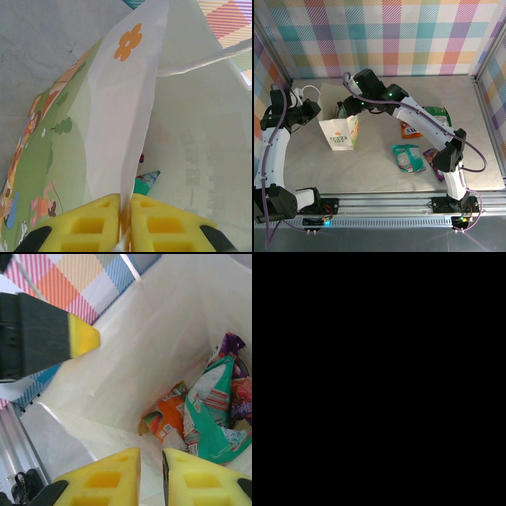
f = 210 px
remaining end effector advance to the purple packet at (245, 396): 162 millimetres
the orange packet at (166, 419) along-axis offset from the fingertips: 207 millimetres
